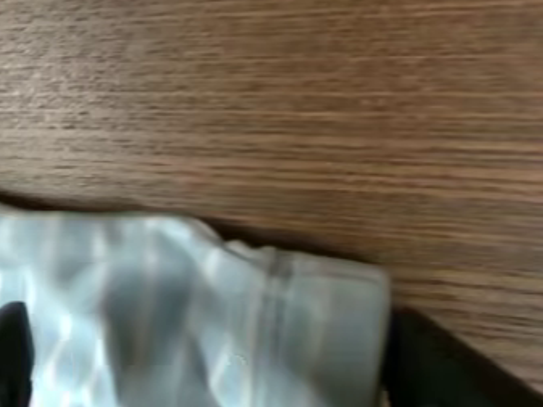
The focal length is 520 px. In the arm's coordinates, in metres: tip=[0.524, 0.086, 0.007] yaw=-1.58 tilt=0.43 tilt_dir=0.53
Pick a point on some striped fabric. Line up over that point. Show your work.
Striped fabric: at (211, 333)
Going straight down, the gripper lands at: (227, 313)
Error right in the image ≈ -0.004 m
Error up in the image ≈ -0.004 m
Image right, in the arm's axes = (cos(yaw), sin(yaw)) = (cos(-1.58), sin(-1.58)) = (-0.009, -1.000)
Image up, in the arm's axes = (-sin(yaw), cos(yaw)) = (1.000, -0.009)
Move = error right × image right + error up × image up = -0.004 × (-0.009, -1.000) + (-0.004) × (1.000, -0.009) = (-0.004, 0.004) m
Target = tip + move = (0.524, 0.086) + (-0.004, 0.004) = (0.520, 0.090) m
Length of the move = √((-0.004)² + 0.004²) = 0.006 m
Lined up before the move (within 0.02 m)? 0.006 < 0.02, so yes
